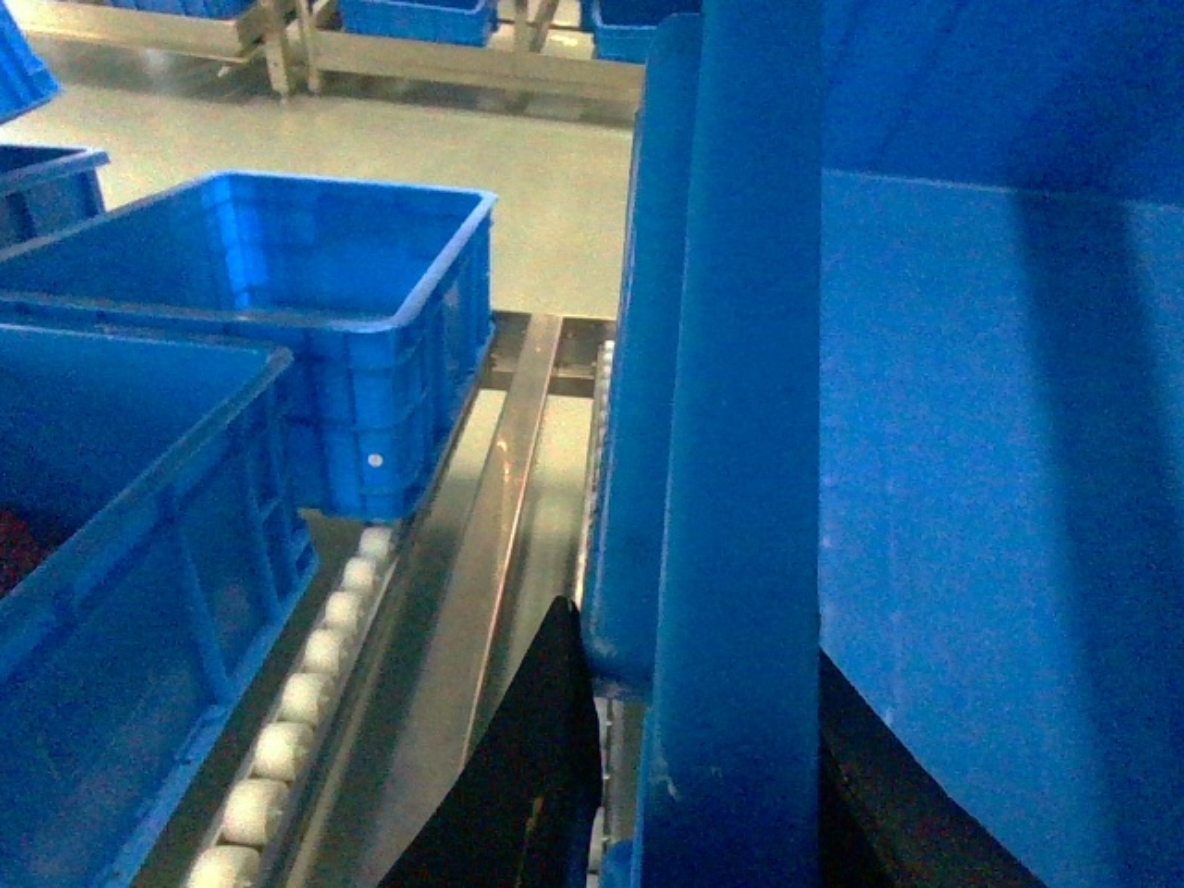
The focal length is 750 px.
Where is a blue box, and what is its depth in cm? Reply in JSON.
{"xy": [108, 707], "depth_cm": 32.1}
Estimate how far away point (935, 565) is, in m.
0.229
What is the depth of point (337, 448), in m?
0.538
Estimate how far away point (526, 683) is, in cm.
8.1
